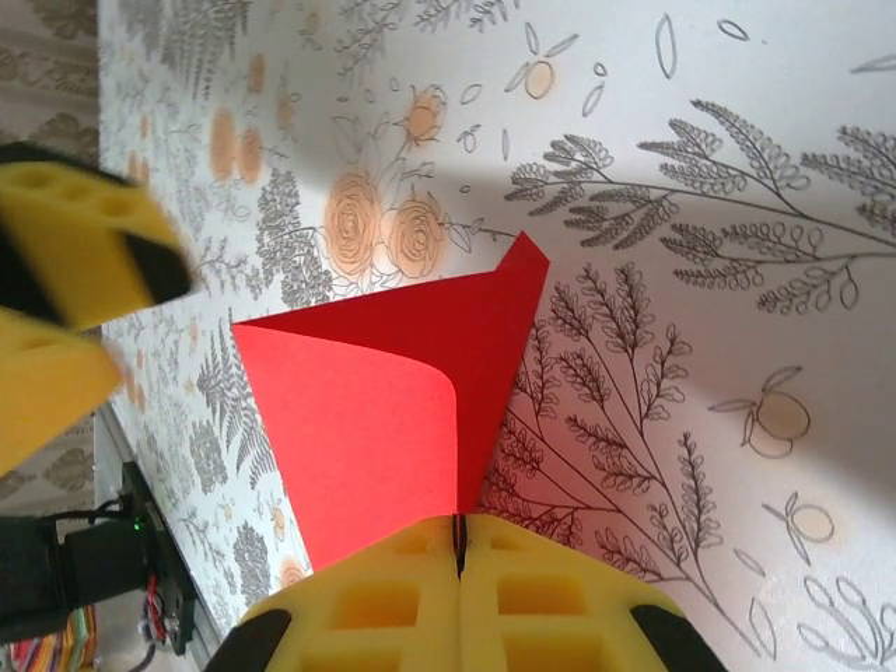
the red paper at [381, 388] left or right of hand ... left
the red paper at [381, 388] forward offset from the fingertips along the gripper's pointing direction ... 3.5cm
